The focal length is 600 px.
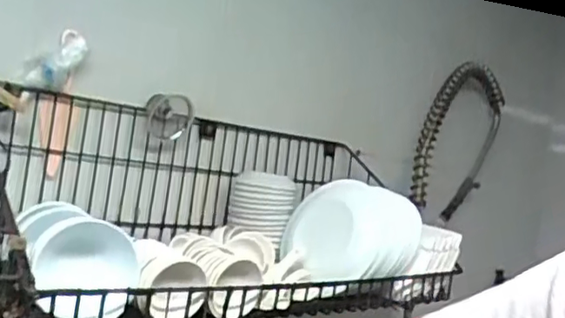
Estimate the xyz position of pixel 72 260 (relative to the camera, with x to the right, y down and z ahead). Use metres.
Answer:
(-0.218, 0.105, 0.625)

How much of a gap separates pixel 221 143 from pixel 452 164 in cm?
56.0

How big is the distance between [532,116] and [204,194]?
2.921 feet

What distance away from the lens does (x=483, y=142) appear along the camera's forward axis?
4.538ft

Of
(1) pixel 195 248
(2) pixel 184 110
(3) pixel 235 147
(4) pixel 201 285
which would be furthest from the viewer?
(3) pixel 235 147

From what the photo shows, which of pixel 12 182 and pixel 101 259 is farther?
pixel 12 182

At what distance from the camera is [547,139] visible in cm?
153.6

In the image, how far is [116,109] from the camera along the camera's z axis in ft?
2.94

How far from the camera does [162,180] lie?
0.95 m

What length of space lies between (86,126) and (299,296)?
0.40m

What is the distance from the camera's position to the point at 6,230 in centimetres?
59.1

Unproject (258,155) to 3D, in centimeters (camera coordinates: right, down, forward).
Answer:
(-4.2, -0.5, 106.9)

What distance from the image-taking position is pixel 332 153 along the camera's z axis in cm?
116.3

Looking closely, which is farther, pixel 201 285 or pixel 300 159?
pixel 300 159

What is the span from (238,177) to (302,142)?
0.17 meters

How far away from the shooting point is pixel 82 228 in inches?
23.90

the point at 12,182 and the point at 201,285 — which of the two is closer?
the point at 201,285

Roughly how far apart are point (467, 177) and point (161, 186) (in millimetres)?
743

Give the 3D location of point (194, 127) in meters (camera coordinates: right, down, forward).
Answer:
(-0.141, -0.051, 0.965)

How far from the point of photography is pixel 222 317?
709mm

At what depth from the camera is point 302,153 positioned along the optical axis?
1129 mm

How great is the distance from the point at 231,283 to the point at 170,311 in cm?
7.7

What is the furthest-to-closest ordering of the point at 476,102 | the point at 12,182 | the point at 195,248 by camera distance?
the point at 476,102
the point at 12,182
the point at 195,248
